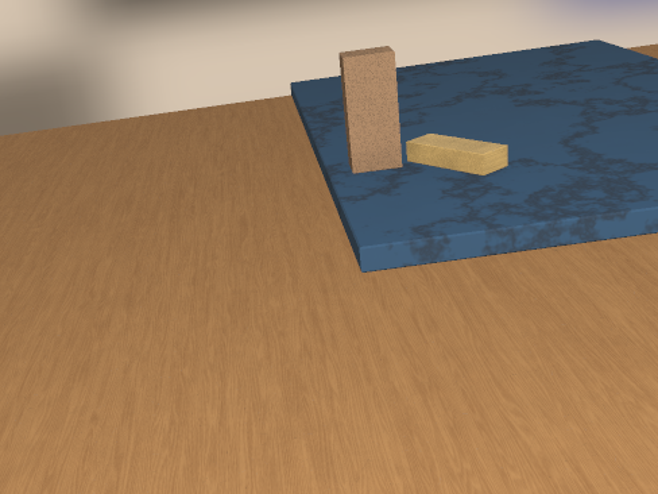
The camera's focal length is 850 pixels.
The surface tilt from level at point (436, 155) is 90 deg.
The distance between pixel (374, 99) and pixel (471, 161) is 15 cm.
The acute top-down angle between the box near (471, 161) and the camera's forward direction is 39 deg.
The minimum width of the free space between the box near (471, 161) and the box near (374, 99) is 1 cm.
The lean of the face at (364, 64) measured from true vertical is 0 deg.
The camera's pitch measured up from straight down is 69 deg.
